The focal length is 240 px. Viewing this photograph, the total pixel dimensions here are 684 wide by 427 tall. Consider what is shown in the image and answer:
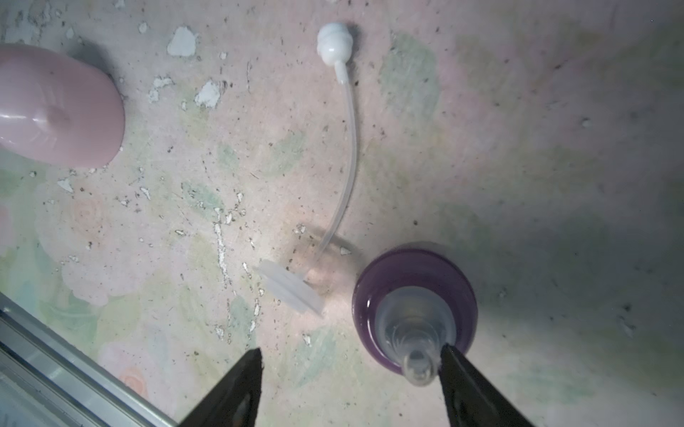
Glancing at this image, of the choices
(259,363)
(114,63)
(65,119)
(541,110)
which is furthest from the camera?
(114,63)

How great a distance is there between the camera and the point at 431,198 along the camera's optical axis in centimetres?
13.5

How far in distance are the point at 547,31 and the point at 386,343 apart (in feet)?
0.534

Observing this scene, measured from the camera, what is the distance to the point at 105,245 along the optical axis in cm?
18.6

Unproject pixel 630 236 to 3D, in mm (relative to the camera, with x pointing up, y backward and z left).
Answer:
(-6, -118, -141)

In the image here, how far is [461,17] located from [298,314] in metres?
0.183

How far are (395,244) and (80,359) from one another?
28.0cm

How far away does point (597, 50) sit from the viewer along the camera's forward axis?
0.113 meters

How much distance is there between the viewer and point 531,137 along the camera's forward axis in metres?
0.122

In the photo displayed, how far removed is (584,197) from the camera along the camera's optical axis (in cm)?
12.1

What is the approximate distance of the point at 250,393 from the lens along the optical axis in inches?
3.31

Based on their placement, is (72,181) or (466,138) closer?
(466,138)

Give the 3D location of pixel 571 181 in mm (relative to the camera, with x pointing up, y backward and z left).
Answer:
(19, -121, -114)

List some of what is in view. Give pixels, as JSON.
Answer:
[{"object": "pink dome cap", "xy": [56, 111]}]

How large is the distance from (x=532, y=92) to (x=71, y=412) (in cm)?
40.8

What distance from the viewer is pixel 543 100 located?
120 millimetres

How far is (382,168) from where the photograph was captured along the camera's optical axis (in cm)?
13.9

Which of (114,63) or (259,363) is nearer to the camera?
(259,363)
